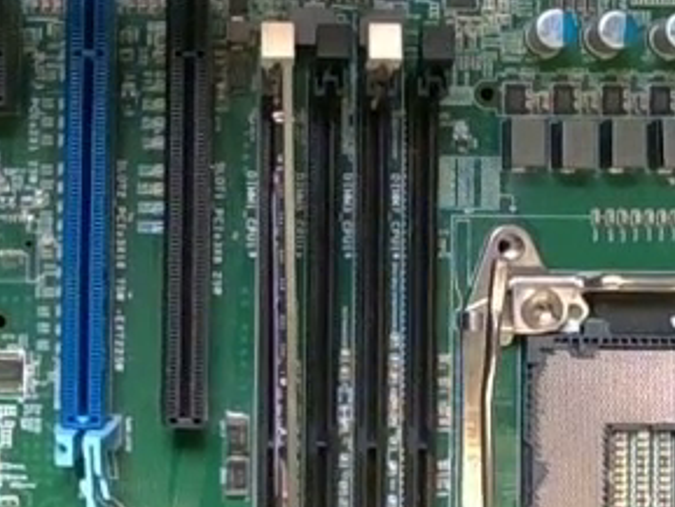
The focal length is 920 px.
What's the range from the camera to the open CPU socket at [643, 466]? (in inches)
about 8.0 in
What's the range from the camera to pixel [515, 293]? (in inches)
about 7.8 in
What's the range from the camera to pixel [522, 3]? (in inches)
about 7.8 in
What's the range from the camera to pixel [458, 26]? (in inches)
about 7.8 in
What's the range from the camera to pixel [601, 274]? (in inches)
about 7.9 in
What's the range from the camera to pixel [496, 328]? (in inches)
about 7.8 in
